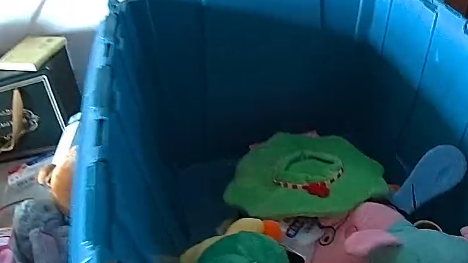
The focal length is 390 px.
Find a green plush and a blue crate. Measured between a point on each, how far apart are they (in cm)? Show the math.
Green plush: at (288, 176), depth: about 49.8 cm
Blue crate: at (195, 74), depth: about 51.8 cm
Difference across the image: about 19.1 cm
Depth difference = 51.8 - 49.8 = 2.0 cm
Straight-line distance = sqrt(difference across the image^2 + depth difference^2) = sqrt(19.1^2 + 2.0^2) = 19.2 cm
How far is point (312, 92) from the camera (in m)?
0.60
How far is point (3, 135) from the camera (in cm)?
57.7
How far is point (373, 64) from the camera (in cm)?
54.4
